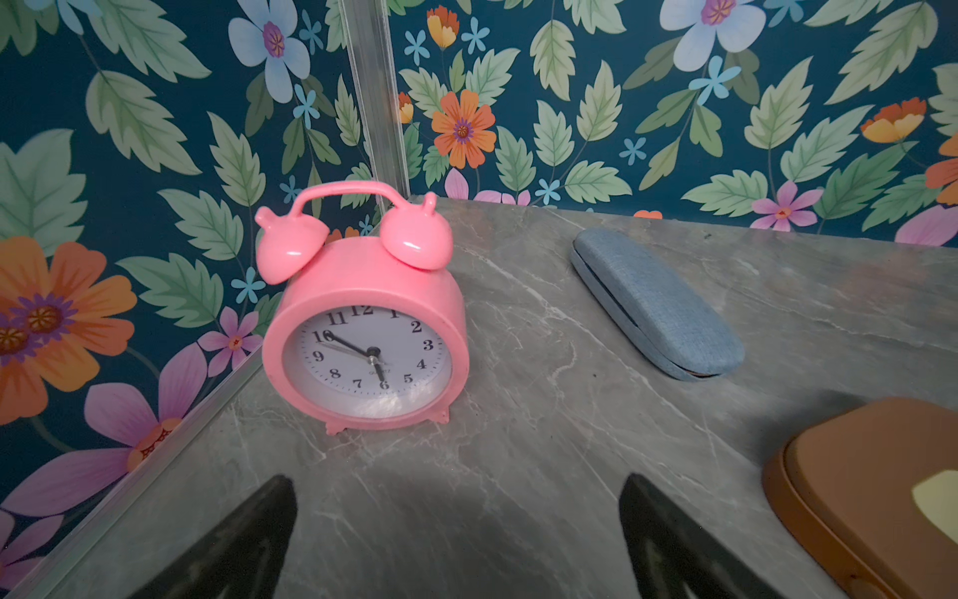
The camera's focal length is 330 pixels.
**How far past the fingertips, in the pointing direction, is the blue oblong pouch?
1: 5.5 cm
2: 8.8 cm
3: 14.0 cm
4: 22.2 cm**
3: 14.0 cm

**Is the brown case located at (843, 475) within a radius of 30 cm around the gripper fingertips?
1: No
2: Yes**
2: Yes

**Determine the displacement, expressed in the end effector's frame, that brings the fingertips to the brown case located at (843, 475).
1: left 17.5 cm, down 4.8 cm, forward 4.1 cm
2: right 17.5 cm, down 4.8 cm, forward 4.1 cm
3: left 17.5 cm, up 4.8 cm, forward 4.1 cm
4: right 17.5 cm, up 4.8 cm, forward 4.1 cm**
2: right 17.5 cm, down 4.8 cm, forward 4.1 cm

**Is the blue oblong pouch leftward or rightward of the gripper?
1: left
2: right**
2: right

